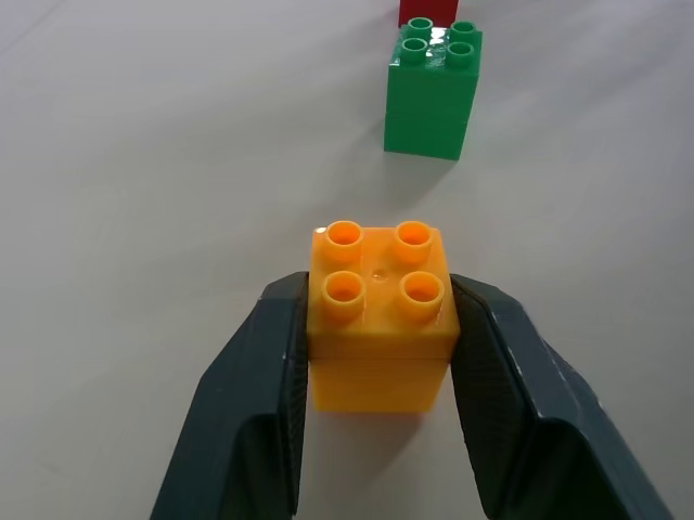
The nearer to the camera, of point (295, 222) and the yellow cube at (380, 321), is the yellow cube at (380, 321).
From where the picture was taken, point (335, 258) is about 9.4 cm away.
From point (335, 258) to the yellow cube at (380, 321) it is 1.8 cm.
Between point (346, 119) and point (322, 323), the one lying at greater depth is point (346, 119).
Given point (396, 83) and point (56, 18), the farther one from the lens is point (56, 18).
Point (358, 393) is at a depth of 10.2 cm.
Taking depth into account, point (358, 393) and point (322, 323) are 2.7 cm apart.
